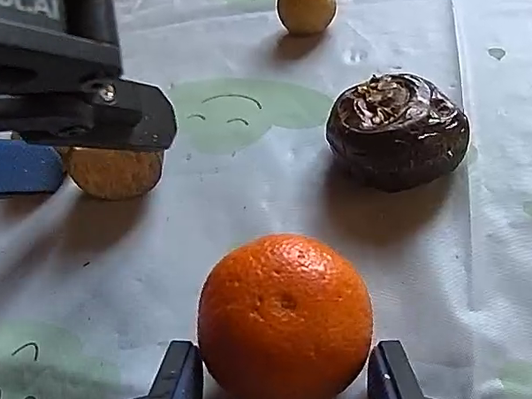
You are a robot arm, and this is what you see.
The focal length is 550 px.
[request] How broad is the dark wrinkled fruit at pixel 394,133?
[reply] Approximately 3.9 cm
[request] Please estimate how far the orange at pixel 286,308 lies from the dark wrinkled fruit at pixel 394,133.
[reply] Approximately 6.9 cm
